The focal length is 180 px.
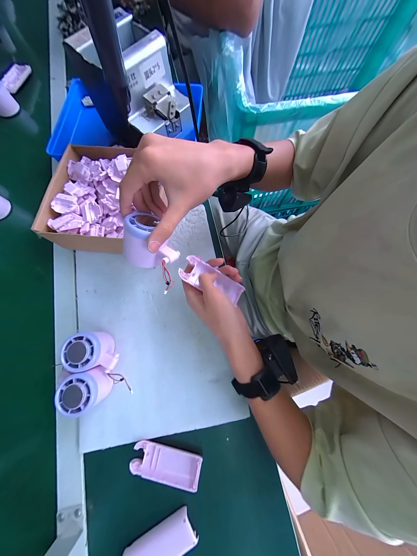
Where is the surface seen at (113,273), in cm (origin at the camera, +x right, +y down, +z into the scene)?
(-18.6, -1.0, 34.7)

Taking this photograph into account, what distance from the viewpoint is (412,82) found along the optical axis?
176mm

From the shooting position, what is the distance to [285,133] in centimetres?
44.0

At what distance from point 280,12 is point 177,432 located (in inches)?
42.33

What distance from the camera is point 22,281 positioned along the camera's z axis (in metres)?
0.68

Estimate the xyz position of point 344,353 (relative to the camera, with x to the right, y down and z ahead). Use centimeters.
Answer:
(16.5, 9.2, 21.5)

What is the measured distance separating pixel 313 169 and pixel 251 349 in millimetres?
290

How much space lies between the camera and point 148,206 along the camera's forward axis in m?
0.24

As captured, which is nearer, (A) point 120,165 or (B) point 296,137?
(B) point 296,137

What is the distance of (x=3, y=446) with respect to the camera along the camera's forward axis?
0.54 metres

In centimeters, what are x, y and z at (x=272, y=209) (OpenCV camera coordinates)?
(27.5, -29.6, 76.9)

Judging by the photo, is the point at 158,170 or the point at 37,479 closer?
the point at 158,170

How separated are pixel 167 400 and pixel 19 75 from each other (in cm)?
88.0

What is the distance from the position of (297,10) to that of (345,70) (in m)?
0.33

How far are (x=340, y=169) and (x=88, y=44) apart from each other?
43.9 cm

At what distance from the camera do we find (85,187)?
1.111ft

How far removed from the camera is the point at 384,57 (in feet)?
2.20

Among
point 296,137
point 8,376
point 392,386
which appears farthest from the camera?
point 8,376

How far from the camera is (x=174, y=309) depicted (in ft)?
1.10

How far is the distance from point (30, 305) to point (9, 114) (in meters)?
0.62

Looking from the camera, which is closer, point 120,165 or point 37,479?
point 120,165

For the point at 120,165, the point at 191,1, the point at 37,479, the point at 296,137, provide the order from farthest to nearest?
1. the point at 37,479
2. the point at 191,1
3. the point at 120,165
4. the point at 296,137

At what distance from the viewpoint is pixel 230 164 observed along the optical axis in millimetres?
216
